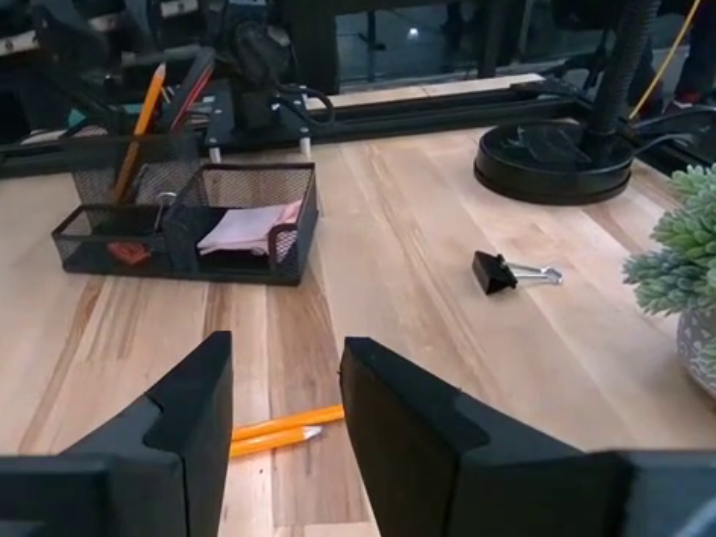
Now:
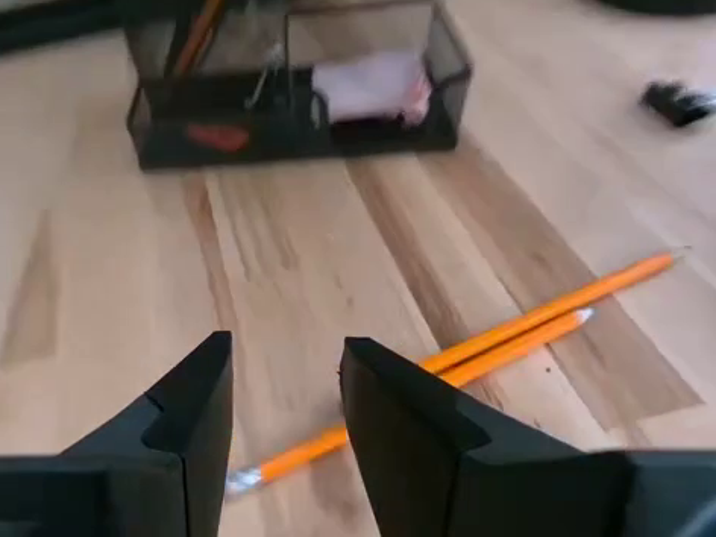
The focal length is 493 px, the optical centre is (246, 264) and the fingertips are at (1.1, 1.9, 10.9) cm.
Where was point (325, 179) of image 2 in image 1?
[188, 296]
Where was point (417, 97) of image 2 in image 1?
[280, 240]
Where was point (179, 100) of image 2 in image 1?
[112, 223]
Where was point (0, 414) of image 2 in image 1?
out of view
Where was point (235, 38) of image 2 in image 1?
[153, 183]
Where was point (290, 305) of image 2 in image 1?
[103, 385]
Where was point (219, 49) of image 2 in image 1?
[142, 189]
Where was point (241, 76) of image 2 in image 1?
[155, 210]
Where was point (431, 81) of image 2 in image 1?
[289, 229]
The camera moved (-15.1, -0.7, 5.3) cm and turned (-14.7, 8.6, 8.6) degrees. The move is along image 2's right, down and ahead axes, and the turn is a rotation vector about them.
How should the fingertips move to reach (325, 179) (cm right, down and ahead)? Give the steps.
Same point in image 1: (188, 296)
Lens distortion: small
Corrected for the turn = (188, 296) rotated by (14.7, -8.6, -8.6) degrees = (105, 182)
Disparity in x = 105 - 325 = -220 px
Pixels from centre = 105 - 246 = -141 px
Depth = (focal length * move right - pixels from centre * move ahead) / disparity = (493 * (-15.1) - (-141) * 5.3) / (-220) = (-7444.3 - (-747.3)) / (-220) = -6697 / (-220) = 30.4 cm
Right of the camera = (x - centre x) * depth / focal length = (325 - 246) * 30.4 / 493 = 4.9 cm
Down from the camera = (y - centre y) * depth / focal length = (179 - 264) * 30.4 / 493 = -5.2 cm
Offset = (right, down, depth) - fingertips = (4.9, -5.2, 30.4) - (1.1, 1.9, 10.9) = (3.8, -7.1, 19.5) cm
If I closed now, would that point be between the fingertips? no
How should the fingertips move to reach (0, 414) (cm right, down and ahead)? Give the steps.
Same point in image 1: out of view, so can't triangulate
Depth: about 23.1 cm
Right of the camera = (x - centre x) * depth / focal length = (0 - 246) * 23.1 / 493 = -11.5 cm
Down from the camera = (y - centre y) * depth / focal length = (414 - 264) * 23.1 / 493 = 7.0 cm
Offset = (right, down, depth) - fingertips = (-11.5, 7.0, 23.1) - (1.1, 1.9, 10.9) = (-12.6, 5.1, 12.2) cm
If I closed now, would that point be between the fingertips? no
